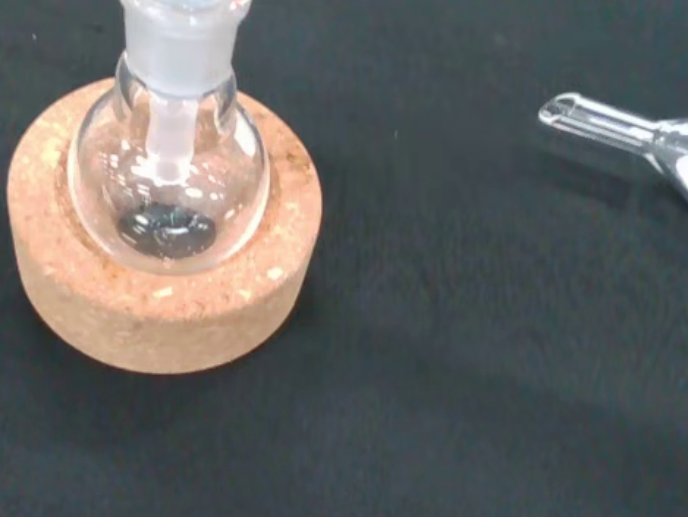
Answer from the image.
How much distance separates the camera from the flask seen at (170, 178), in centimeters? A rough figure will do. Write numbers in words.
=> twenty-one centimetres
The spot at pixel (380, 0) closer than the spot at pixel (233, 240)?
=> no
Along the viewing direction, how far away is the spot at pixel (118, 191), in centimeters? A rough figure will do. Write numbers in words.
=> twenty-one centimetres
i need the depth for the spot at pixel (167, 447)
(in centimeters) A rough figure will do. Write numbers in words.
=> twenty-two centimetres
Is the spot at pixel (129, 248) nearer to the point the photo was taken from than the spot at pixel (100, 72)?
=> yes
